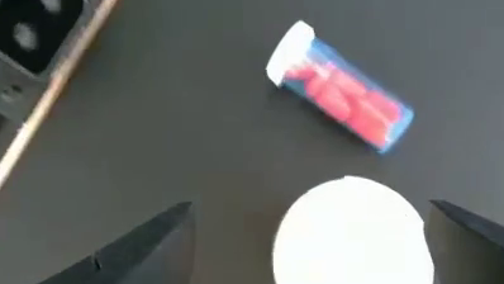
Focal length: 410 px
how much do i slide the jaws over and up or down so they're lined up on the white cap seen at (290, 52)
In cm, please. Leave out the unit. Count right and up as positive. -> -0.7, 3.3
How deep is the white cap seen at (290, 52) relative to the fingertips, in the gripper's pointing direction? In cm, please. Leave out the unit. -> 8.6
